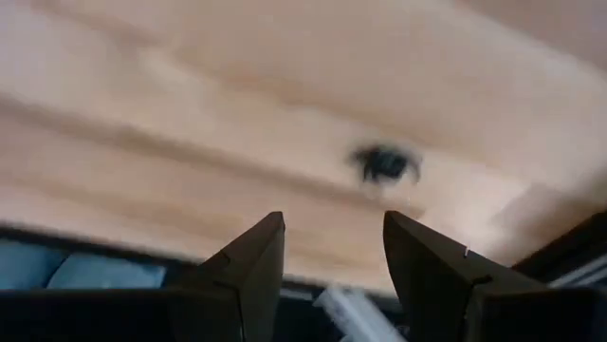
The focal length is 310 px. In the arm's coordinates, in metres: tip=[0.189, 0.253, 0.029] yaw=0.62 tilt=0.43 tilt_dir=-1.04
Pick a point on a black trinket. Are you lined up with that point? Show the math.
Black trinket: pixel (384, 163)
Where the gripper would land: (336, 156)
Error right in the image ≈ 0.021 m
Error up in the image ≈ -0.003 m
Image right, in the arm's axes = (cos(yaw), sin(yaw)) = (cos(0.62), sin(0.62)) = (0.814, 0.581)
Image up, in the arm's axes = (-sin(yaw), cos(yaw)) = (-0.581, 0.814)
Move = error right × image right + error up × image up = 0.021 × (0.814, 0.581) + (-0.003) × (-0.581, 0.814) = (0.019, 0.010) m
Goal = tip + move = (0.189, 0.253) + (0.019, 0.010) = (0.208, 0.263) m
Length of the move = √(0.019² + 0.010²) = 0.021 m
Lined up (within 0.02 m)? 0.021 ≥ 0.02, so no
